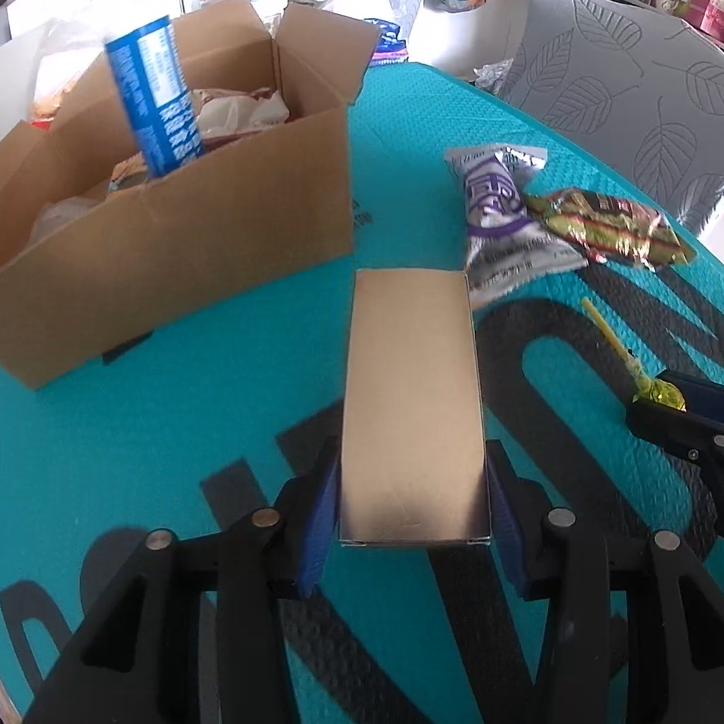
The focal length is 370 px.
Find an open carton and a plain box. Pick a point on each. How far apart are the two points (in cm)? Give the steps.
Open carton: pixel (170, 245), depth ≈ 12.9 cm
Plain box: pixel (413, 389), depth ≈ 11.6 cm
Offset in the image plane ≈ 11.9 cm
Depth offset = 12.9 - 11.6 = 1.3 cm
Distance = sqrt(offset in the image plane^2 + depth offset^2) = sqrt(11.9^2 + 1.3^2) = 12.0 cm
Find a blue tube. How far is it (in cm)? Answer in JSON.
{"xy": [155, 107], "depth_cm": 9.3}
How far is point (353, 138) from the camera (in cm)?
26.6
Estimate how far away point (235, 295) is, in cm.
17.8
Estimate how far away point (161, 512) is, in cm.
12.0
